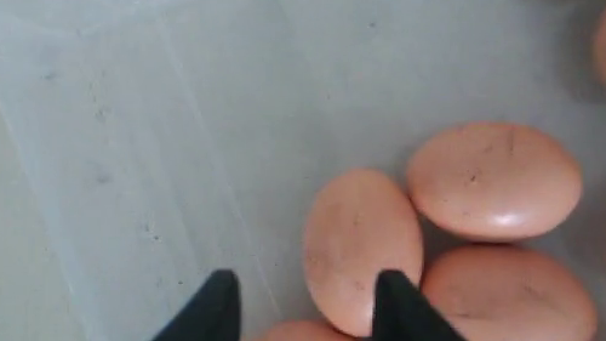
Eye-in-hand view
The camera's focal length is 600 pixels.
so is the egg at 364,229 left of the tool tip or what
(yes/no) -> no
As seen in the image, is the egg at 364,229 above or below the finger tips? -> above
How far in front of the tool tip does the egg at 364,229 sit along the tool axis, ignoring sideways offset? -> 0.073 metres
